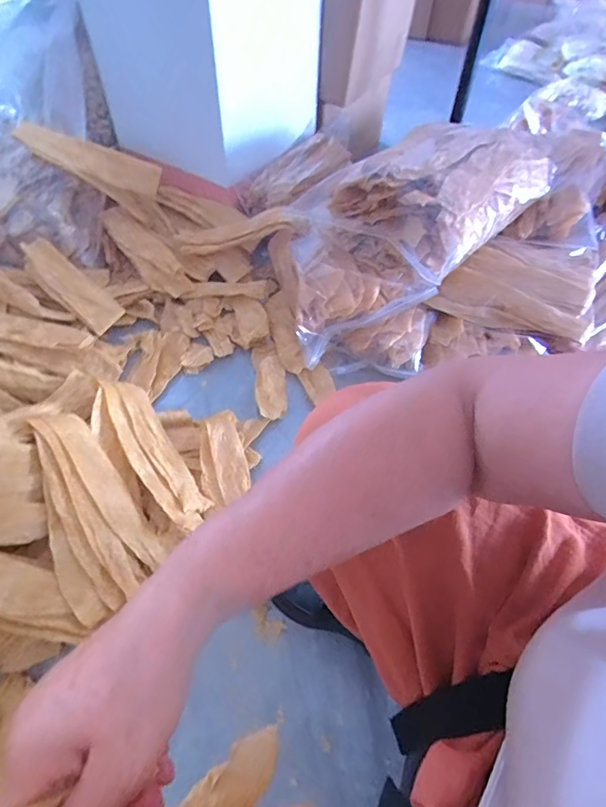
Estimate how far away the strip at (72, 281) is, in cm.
107.0
